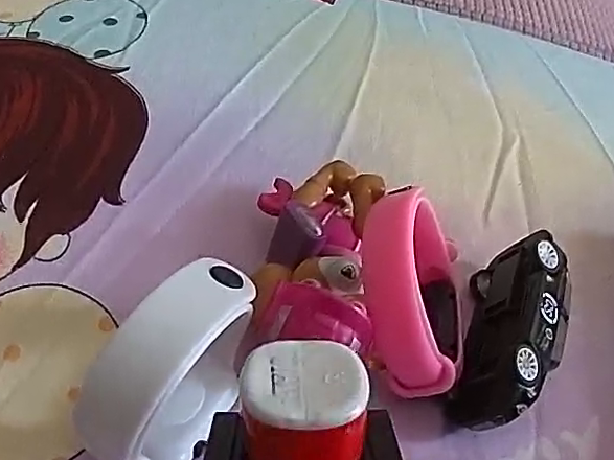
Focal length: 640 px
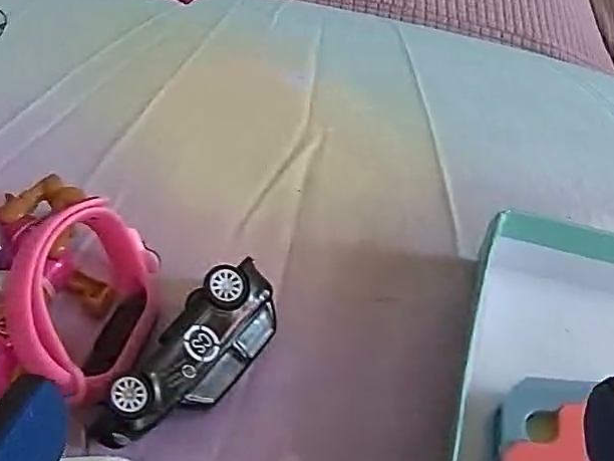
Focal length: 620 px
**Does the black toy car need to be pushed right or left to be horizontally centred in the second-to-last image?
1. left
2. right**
1

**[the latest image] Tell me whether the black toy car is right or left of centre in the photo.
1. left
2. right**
1

